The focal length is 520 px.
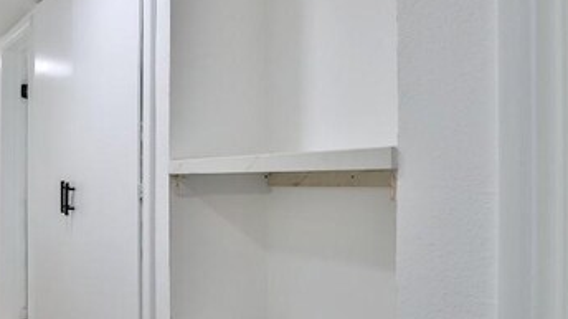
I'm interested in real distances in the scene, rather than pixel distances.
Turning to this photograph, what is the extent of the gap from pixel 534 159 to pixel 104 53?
1.68 metres

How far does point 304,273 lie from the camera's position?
1659 mm

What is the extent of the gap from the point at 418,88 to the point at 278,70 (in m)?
1.03

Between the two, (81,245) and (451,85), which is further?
(81,245)

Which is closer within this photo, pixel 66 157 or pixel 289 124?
pixel 289 124

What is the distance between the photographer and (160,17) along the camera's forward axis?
166 cm

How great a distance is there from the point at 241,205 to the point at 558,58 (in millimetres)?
1197

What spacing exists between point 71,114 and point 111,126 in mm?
472

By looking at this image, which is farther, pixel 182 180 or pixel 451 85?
pixel 182 180

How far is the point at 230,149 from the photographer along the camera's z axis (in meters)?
1.73

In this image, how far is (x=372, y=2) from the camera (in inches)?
58.3

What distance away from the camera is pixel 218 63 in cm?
172

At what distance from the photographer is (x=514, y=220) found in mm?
691

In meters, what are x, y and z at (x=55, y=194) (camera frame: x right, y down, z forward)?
(-1.09, 0.17, 2.46)

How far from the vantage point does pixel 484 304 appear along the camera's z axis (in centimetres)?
72

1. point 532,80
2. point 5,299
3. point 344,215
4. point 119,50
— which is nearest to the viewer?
point 532,80

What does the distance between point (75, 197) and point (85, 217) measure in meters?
0.15

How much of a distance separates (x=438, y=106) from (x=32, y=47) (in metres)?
2.77

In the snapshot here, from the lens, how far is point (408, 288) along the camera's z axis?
32.1 inches

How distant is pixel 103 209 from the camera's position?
1.97 metres

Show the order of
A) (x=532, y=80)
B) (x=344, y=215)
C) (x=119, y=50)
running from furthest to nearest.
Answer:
(x=119, y=50) → (x=344, y=215) → (x=532, y=80)

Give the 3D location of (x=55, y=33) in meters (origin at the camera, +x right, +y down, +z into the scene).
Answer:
(-1.08, -0.59, 2.47)

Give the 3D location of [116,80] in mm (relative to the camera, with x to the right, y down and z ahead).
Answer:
(-604, -284, 1882)
